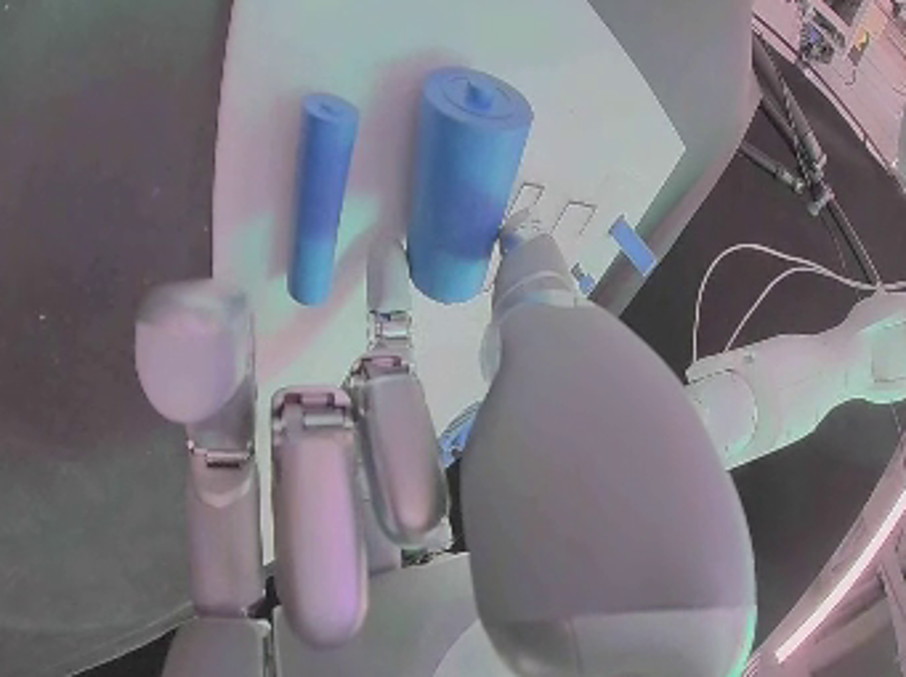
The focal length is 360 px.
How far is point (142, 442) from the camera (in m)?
0.109
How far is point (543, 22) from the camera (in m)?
0.105
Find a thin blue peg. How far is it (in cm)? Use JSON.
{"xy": [322, 192], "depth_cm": 8.2}
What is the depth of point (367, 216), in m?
0.117
